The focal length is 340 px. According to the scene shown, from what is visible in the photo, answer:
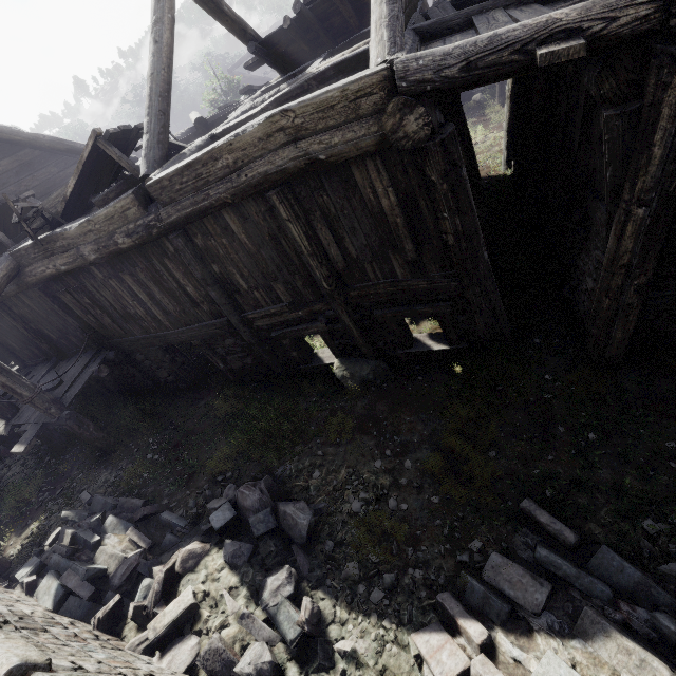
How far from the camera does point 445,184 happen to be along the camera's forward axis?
4492mm

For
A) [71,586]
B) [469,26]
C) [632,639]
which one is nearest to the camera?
[632,639]

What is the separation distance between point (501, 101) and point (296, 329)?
20.1 metres

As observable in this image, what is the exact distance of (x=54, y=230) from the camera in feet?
23.8

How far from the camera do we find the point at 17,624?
4016 millimetres

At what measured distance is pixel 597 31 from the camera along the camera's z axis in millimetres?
3258

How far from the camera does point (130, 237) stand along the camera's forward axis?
6469 mm

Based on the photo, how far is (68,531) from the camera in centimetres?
667

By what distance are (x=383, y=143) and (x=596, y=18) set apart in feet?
7.37

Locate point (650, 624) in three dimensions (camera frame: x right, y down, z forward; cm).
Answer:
(312, 287, 338)

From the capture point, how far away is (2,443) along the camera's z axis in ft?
35.3

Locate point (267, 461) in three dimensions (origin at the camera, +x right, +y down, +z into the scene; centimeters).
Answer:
(-144, 252, 691)

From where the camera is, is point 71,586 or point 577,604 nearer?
point 577,604

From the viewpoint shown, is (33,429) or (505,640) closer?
(505,640)

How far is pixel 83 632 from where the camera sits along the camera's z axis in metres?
4.69

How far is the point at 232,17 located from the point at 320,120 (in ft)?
24.9

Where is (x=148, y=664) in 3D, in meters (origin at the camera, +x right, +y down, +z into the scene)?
(-2.31, 3.98, 4.11)

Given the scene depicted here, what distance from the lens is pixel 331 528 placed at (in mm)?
5410

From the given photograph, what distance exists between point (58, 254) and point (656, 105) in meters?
10.2

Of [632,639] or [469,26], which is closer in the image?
[632,639]

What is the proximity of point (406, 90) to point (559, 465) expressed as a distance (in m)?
5.45

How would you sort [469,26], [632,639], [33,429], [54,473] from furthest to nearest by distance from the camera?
[54,473], [33,429], [469,26], [632,639]

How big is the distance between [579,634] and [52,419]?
10.6 meters
